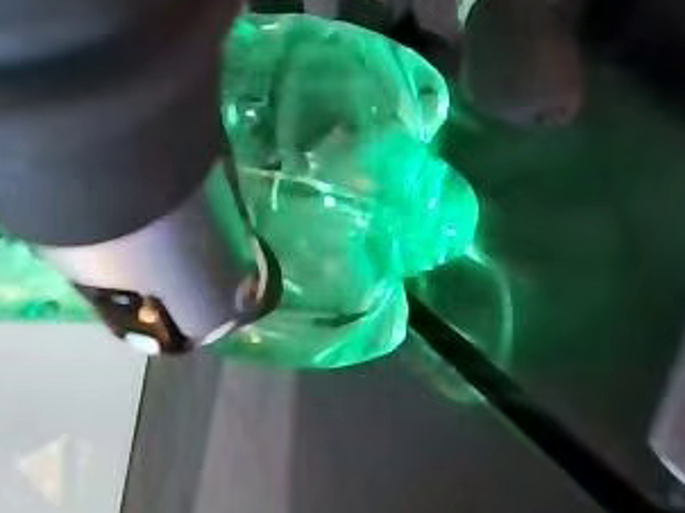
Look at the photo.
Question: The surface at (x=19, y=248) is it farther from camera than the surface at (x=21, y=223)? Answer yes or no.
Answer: yes

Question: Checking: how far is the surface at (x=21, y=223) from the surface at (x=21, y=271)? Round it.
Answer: 0.05 m

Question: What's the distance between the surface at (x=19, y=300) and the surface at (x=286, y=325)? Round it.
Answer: 0.05 m

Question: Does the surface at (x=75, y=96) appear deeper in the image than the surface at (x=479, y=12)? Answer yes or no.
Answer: no

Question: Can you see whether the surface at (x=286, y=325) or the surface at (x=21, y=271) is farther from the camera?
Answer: the surface at (x=286, y=325)

